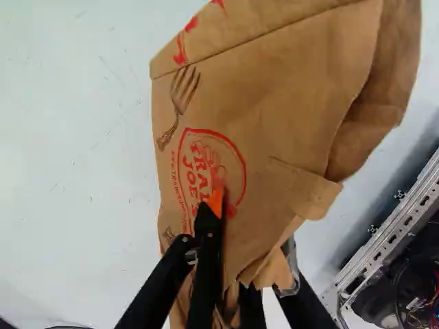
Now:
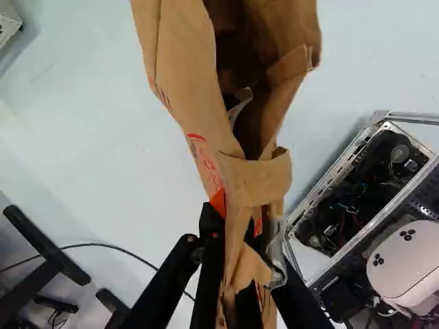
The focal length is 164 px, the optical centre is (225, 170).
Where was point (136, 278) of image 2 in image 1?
out of view
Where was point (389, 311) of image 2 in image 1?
out of view
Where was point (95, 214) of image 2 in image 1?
[46, 291]
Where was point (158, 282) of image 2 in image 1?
on the gripper
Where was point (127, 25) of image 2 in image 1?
out of view
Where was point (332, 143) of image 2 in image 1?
[399, 155]
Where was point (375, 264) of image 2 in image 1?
out of view
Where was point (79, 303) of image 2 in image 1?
out of view
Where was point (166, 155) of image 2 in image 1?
[128, 205]
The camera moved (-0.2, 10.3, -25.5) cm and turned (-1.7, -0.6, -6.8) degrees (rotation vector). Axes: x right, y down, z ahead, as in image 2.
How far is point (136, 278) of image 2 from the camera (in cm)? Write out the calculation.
In image 1: out of view, so can't triangulate
Depth by eye ≈ 92.5 cm
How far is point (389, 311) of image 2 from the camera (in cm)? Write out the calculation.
In image 1: out of view, so can't triangulate
Depth by eye ≈ 35.0 cm
